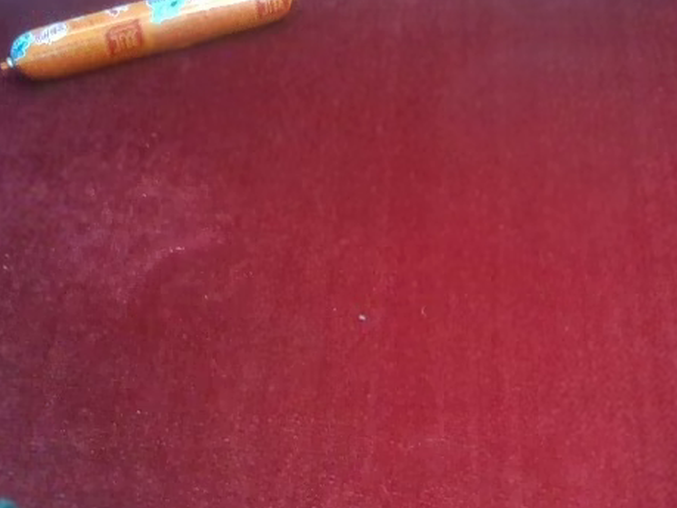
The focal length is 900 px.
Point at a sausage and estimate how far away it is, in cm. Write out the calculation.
Pixel: (151, 27)
Endpoints: (143, 0), (155, 51)
Apparent span = sqrt((155 - 143)**2 + (51 - 0)**2) = 52 px
Physical span ~ 3.0 cm
Depth = focal length * physical span / apparent span = 900 * 3.0 / 52 = 51.9 cm
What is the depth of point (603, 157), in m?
0.52
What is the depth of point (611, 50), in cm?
57.1
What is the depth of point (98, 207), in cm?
48.4
